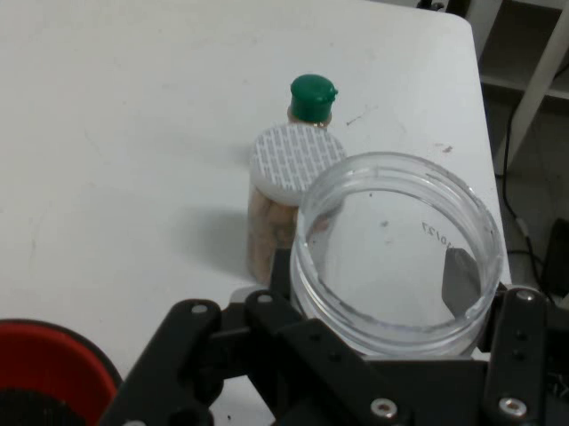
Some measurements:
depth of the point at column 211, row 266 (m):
0.44
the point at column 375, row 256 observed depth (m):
0.20
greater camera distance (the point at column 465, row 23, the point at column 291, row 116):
point at column 465, row 23
